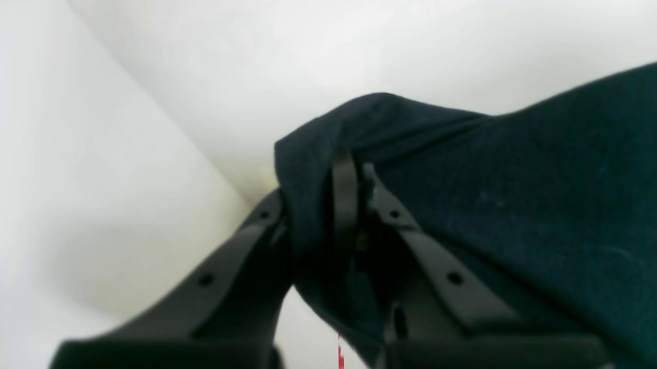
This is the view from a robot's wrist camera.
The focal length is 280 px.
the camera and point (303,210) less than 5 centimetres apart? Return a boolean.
false
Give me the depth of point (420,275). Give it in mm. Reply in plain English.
Along the camera's viewing axis, point (420,275) is 67 millimetres out.
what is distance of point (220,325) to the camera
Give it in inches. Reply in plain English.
Point (220,325) sits 2.3 inches from the camera.
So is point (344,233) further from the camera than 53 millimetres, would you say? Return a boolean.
true
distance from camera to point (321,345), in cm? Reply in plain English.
From where the picture was taken, point (321,345) is about 52.5 centimetres away.
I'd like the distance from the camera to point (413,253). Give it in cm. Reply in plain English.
Measured from the camera, point (413,253) is 7.1 centimetres away.
